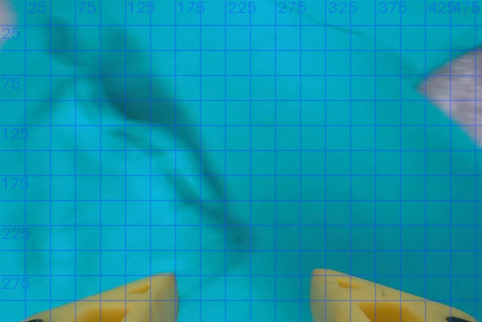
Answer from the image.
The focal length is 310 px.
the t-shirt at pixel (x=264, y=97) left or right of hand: Right.
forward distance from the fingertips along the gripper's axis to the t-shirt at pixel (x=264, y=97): 110 millimetres.
